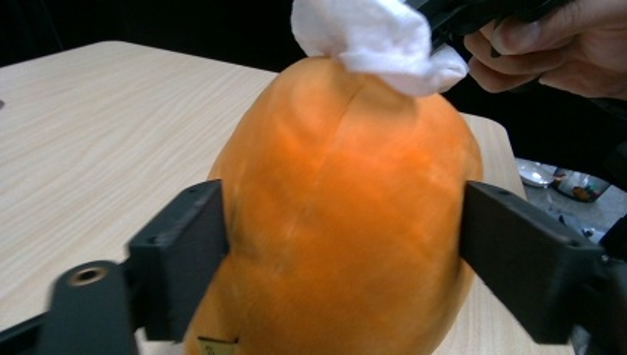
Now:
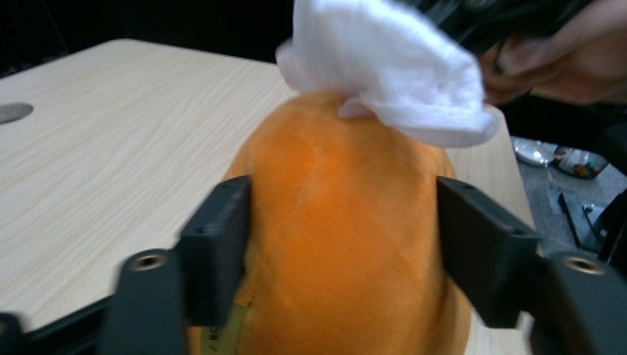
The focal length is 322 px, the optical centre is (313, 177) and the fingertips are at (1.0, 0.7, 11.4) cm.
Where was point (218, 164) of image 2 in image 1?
[196, 171]
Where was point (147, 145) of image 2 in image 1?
[121, 147]
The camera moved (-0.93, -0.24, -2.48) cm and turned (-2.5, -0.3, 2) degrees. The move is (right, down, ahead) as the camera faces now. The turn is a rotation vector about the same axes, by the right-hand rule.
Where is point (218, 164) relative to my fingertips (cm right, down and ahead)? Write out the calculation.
Match in image 1: (196, 171)
Lens distortion: small
Without the rotation = (196, 171) rotated by (2.5, 0.3, -2) degrees = (197, 161)
Disparity in x = 197 - 218 = -21 px
Pixels from centre = 197 - 313 = -116 px
Depth = (focal length * move right - pixels from centre * move ahead) / disparity = (322 * (-0.93) - (-116) * (-2.48)) / (-21) = (-299.46 - 287.68) / (-21) = -587.14 / (-21) = 28.0 cm
Right of the camera = (x - centre x) * depth / focal length = (218 - 313) * 28.0 / 322 = -8.3 cm
Down from the camera = (y - centre y) * depth / focal length = (164 - 177) * 28.0 / 322 = -1.1 cm
From the fingertips = (right, down, depth) - fingertips = (-8.3, -1.1, 28.0) - (1.0, 0.7, 11.4) = (-9.3, -1.8, 16.6) cm
If I closed now, would that point be between the fingertips? no
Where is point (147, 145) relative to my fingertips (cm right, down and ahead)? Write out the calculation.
Match in image 1: (121, 147)
Lens distortion: small
Without the rotation = (121, 147) rotated by (2.5, 0.3, -2) degrees = (121, 140)
Disparity in x = 121 - 147 = -26 px
Pixels from centre = 121 - 313 = -192 px
Depth = (focal length * move right - pixels from centre * move ahead) / disparity = (322 * (-0.93) - (-192) * (-2.48)) / (-26) = (-299.46 - 476.16) / (-26) = -775.62 / (-26) = 29.8 cm
Right of the camera = (x - centre x) * depth / focal length = (147 - 313) * 29.8 / 322 = -15.4 cm
Down from the camera = (y - centre y) * depth / focal length = (145 - 177) * 29.8 / 322 = -3.0 cm
From the fingertips = (right, down, depth) - fingertips = (-15.4, -3.0, 29.8) - (1.0, 0.7, 11.4) = (-16.4, -3.7, 18.4) cm
If I closed now, would that point be between the fingertips? no
